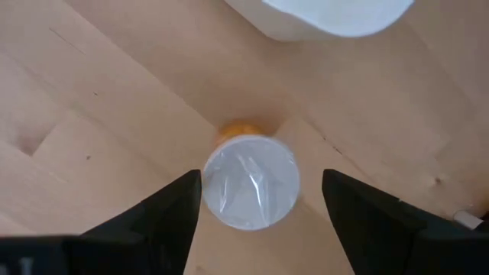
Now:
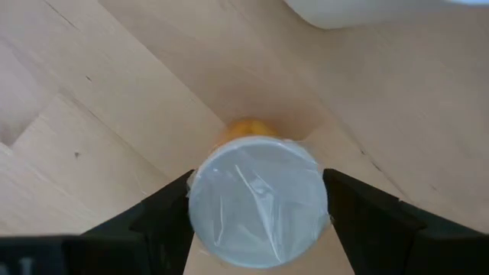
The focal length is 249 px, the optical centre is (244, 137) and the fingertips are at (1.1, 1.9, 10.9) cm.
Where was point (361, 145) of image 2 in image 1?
[323, 133]
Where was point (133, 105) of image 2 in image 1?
[134, 114]
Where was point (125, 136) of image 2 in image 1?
[129, 139]
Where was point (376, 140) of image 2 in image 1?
[334, 128]
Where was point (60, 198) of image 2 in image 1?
[75, 195]
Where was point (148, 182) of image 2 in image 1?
[152, 176]
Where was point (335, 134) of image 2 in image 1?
[302, 124]
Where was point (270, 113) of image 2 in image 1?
[248, 112]
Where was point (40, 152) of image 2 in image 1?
[56, 157]
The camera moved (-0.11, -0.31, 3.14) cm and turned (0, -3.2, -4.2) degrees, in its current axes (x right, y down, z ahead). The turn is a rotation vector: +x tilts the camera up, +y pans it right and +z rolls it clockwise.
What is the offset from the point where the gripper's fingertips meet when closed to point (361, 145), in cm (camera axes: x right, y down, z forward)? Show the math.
In image 1: (323, 133)
Lens distortion: small
With the camera's turn undone = (323, 133) rotated by (0, 3.2, 4.2) degrees = (339, 139)
Parallax in x = 339 - 361 = -22 px
Pixels from centre = 339 - 244 = 95 px
Depth = (focal length * move right - pixels from centre * move ahead) / parallax = (249 * (-0.11) - 95 * 3.14) / (-22) = (-27.39 - 298.3) / (-22) = -325.69 / (-22) = 14.8 cm
Right of the camera = (x - centre x) * depth / focal length = (361 - 244) * 14.8 / 249 = 7.0 cm
Down from the camera = (y - centre y) * depth / focal length = (145 - 137) * 14.8 / 249 = 0.5 cm
Offset = (right, down, depth) - fingertips = (7.0, 0.5, 14.8) - (1.1, 1.9, 10.9) = (5.9, -1.4, 3.9) cm
If I closed now, would that point be between the fingertips? no
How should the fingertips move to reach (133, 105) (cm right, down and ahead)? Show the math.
In image 1: (134, 114)
Lens distortion: small
With the camera's turn undone = (134, 114) rotated by (0, 3.2, 4.2) degrees = (152, 107)
Parallax in x = 152 - 133 = 19 px
Pixels from centre = 152 - 244 = -92 px
Depth = (focal length * move right - pixels from centre * move ahead) / parallax = (249 * (-0.11) - (-92) * 3.14) / 19 = (-27.39 - (-288.88)) / 19 = 261.49 / 19 = 13.8 cm
Right of the camera = (x - centre x) * depth / focal length = (133 - 244) * 13.8 / 249 = -6.2 cm
Down from the camera = (y - centre y) * depth / focal length = (105 - 137) * 13.8 / 249 = -1.8 cm
Offset = (right, down, depth) - fingertips = (-6.2, -1.8, 13.8) - (1.1, 1.9, 10.9) = (-7.3, -3.7, 2.9) cm
If I closed now, would that point be between the fingertips? no
